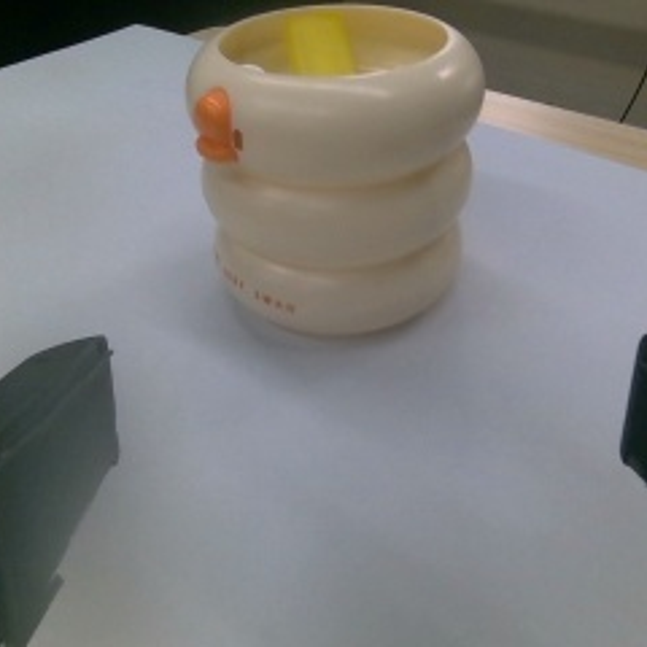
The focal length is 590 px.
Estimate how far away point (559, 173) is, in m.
0.316
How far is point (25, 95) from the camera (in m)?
0.434
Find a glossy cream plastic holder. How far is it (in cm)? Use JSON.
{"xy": [335, 87], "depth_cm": 17.0}
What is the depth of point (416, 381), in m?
0.212
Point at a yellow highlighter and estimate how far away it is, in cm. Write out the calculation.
Pixel: (319, 49)
Edges: (287, 43), (349, 43)
Size in the image = 349 − 287 = 62 px
True size ≈ 2.4 cm
Distance = focal length × true size ÷ size in the image = 590 × 2.4 ÷ 62 = 22.8 cm
